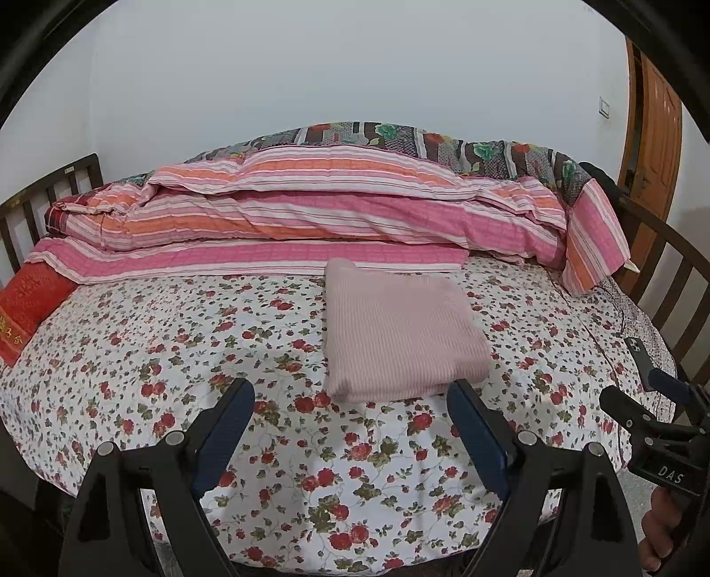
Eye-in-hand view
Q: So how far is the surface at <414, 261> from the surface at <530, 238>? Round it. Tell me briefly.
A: The distance separating the surface at <414, 261> and the surface at <530, 238> is roughly 32 centimeters.
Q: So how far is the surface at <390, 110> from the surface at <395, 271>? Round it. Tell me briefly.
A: The distance separating the surface at <390, 110> and the surface at <395, 271> is roughly 48 centimeters.
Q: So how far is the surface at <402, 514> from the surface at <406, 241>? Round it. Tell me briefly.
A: The distance separating the surface at <402, 514> and the surface at <406, 241> is roughly 52 centimeters.
